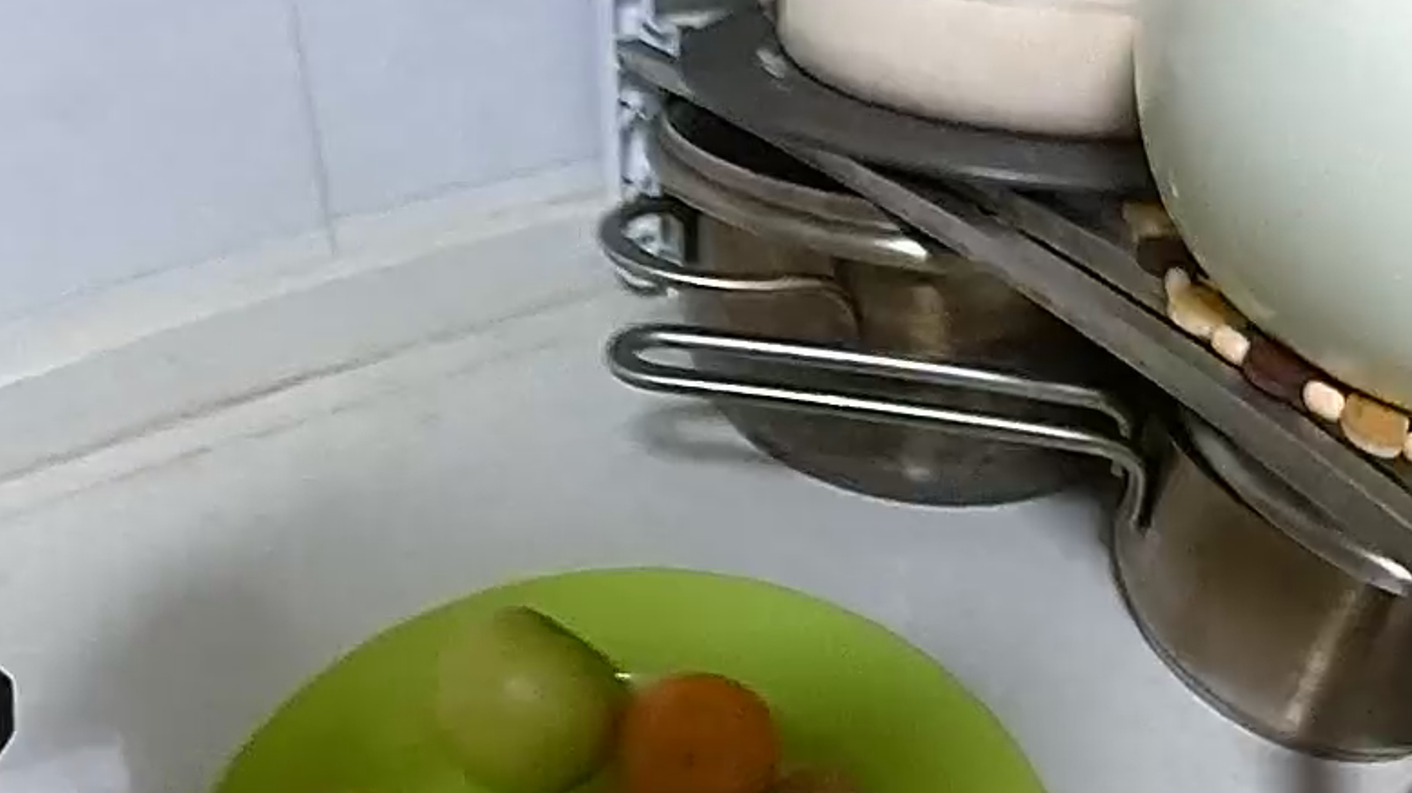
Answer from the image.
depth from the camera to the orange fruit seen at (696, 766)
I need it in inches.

10.4 in from the camera.

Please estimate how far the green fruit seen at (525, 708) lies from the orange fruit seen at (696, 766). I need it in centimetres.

About 4.4 cm.

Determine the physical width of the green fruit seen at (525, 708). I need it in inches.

Probably around 1.8 in.

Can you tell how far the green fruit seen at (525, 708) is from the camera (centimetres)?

Its depth is about 27.2 cm.

